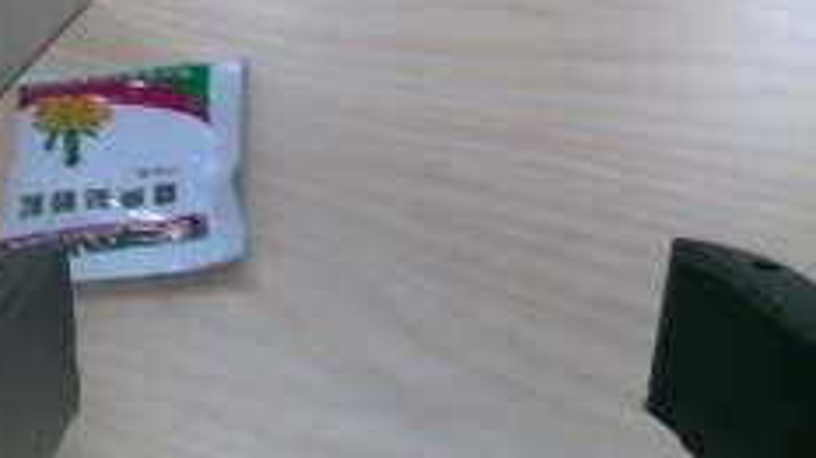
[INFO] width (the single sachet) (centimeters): 6.5
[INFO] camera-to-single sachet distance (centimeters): 20.8
